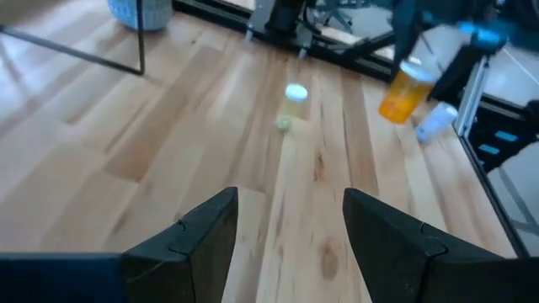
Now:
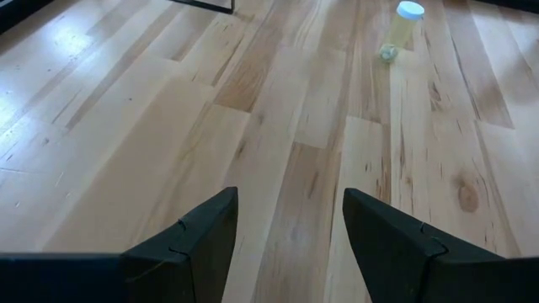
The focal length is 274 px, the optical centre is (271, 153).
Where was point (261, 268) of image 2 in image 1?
out of view
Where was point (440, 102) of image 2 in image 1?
[322, 171]
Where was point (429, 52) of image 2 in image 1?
[322, 122]
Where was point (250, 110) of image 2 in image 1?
[139, 180]
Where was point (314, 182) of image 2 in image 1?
hidden
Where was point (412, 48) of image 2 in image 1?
[307, 118]
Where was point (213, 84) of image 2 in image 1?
[105, 151]
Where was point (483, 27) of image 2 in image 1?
[369, 101]
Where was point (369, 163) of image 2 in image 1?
[247, 234]
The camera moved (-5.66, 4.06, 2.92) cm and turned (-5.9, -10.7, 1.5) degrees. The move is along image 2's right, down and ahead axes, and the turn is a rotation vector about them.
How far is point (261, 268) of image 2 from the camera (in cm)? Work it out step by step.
Same point in image 1: out of view, so can't triangulate
Depth: about 17.8 cm
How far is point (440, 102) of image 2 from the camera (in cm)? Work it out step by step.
Same point in image 1: (322, 171)
Lens distortion: small
With the camera's turn undone = (322, 171) rotated by (5.9, 10.7, -1.5) degrees = (378, 141)
Shift in x = 378 - 440 = -62 px
Pixels from centre = 378 - 271 = 107 px
Depth = (focal length * move right - pixels from centre * move ahead) / shift = (274 * (-5.66) - 107 * 2.92) / (-62) = (-1550.84 - 312.44) / (-62) = -1863.28 / (-62) = 30.1 cm
